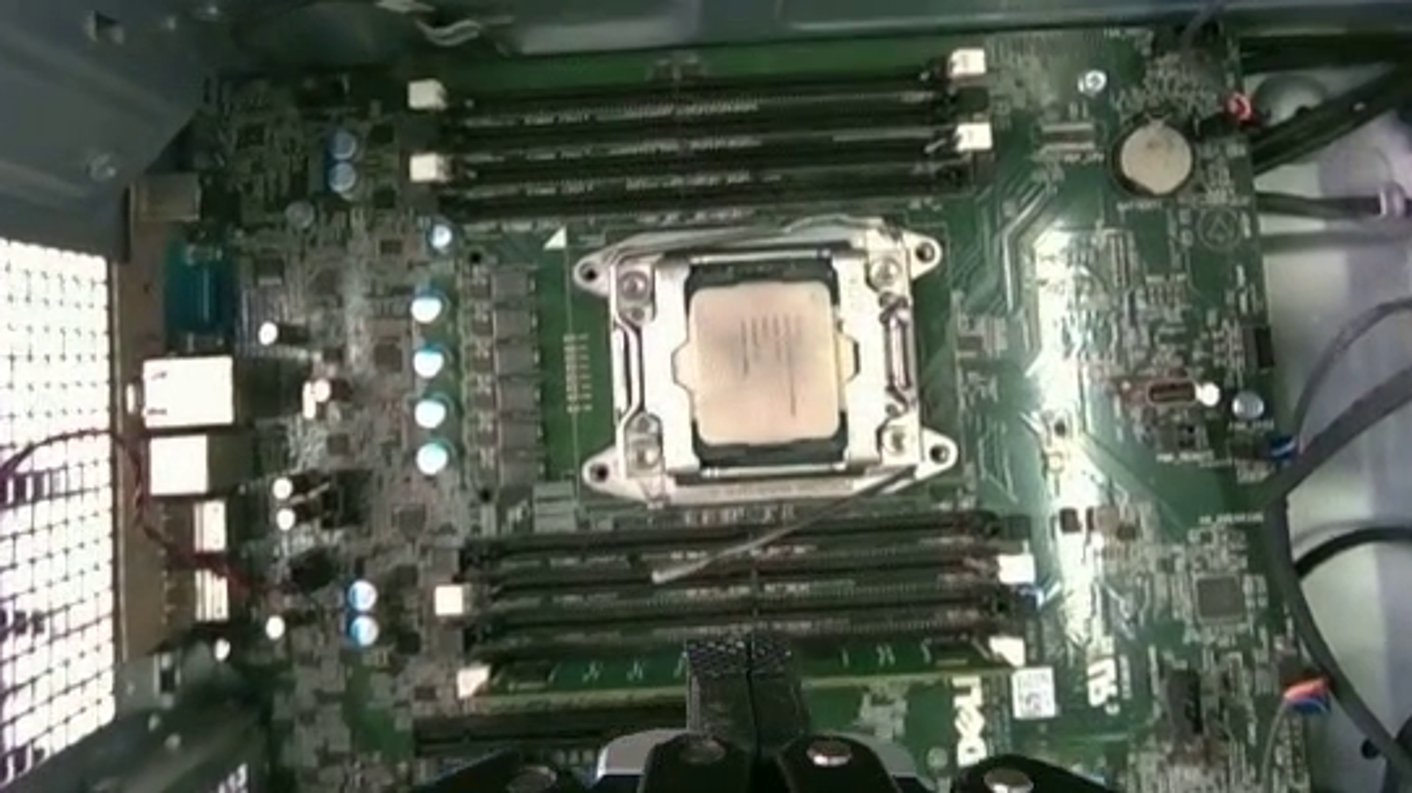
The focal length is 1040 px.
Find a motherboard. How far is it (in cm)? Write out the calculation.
Location: (857, 350)
Opposite edges: (255, 466), (1273, 434)
Apparent size = √((1273 - 255)² + (466 - 434)²) = 1019 px
Physical size ≈ 28.2 cm
Depth = focal length × physical size / apparent size = 1040 × 28.2 / 1019 = 28.8 cm
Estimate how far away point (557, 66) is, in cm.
29.7
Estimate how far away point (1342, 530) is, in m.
0.297
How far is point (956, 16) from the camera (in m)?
0.288
